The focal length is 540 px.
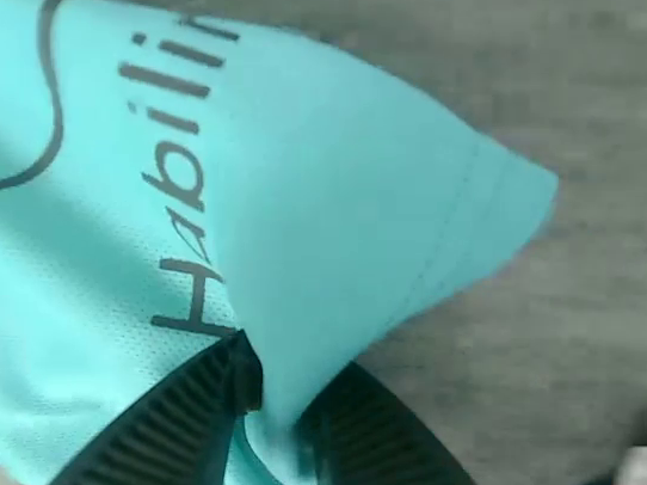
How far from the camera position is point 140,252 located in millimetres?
133

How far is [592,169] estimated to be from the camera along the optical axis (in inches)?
5.25

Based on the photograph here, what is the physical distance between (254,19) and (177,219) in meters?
0.048

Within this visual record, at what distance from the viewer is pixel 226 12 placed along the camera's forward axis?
0.117 metres

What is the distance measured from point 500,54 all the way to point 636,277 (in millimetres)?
72

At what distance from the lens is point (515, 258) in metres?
0.144

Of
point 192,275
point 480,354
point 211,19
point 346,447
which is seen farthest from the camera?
point 480,354

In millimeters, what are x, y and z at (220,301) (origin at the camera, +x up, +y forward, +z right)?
(-15, 138, -27)

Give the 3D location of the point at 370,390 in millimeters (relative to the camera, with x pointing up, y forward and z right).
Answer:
(-30, 108, 10)

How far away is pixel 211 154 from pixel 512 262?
83mm

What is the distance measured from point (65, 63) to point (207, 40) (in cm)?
3.1

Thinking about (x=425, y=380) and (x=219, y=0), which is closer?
(x=219, y=0)

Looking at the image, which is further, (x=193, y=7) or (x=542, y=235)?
(x=542, y=235)

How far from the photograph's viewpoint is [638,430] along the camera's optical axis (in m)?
0.172

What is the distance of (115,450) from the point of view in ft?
0.285

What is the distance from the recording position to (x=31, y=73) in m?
0.116

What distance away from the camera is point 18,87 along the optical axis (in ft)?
0.385

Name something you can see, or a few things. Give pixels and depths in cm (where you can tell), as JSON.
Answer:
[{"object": "grey bench", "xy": [587, 80], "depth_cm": 12.4}, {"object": "teal shirt", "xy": [337, 188]}]
